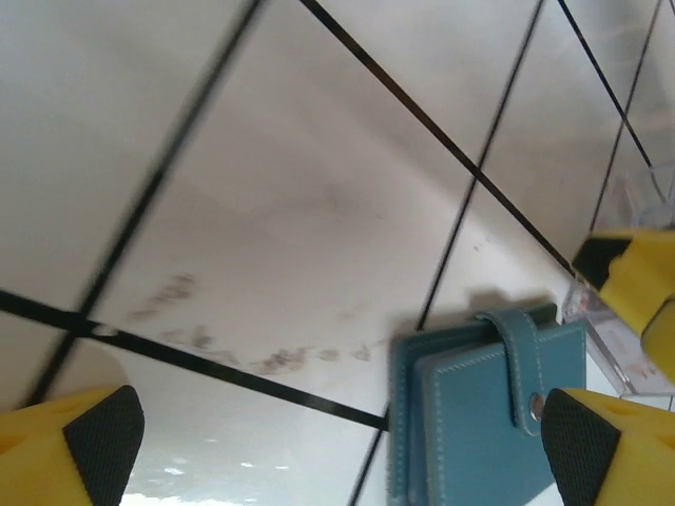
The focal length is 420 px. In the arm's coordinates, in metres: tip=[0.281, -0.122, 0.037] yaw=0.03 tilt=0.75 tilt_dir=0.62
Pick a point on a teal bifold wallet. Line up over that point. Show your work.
Teal bifold wallet: pixel (469, 385)
Going straight down, the gripper lands at: (272, 368)
Gap right in the picture ~ 0.064 m
Gap up in the picture ~ -0.014 m
Picture right, in the arm's axes = (cos(yaw), sin(yaw)) = (cos(0.03), sin(0.03)) = (1.000, 0.030)
Picture up, in the arm's axes = (-sin(yaw), cos(yaw)) = (-0.030, 1.000)
Move = gap right * picture right + gap up * picture up = 0.064 * (1.000, 0.030) + (-0.014) * (-0.030, 1.000) = (0.064, -0.012) m
Goal = tip + move = (0.281, -0.122) + (0.064, -0.012) = (0.345, -0.134) m
Length of the move = sqrt(0.064**2 + (-0.012)**2) = 0.065 m
Already lined up (within 0.02 m)? 0.065 >= 0.02, so no
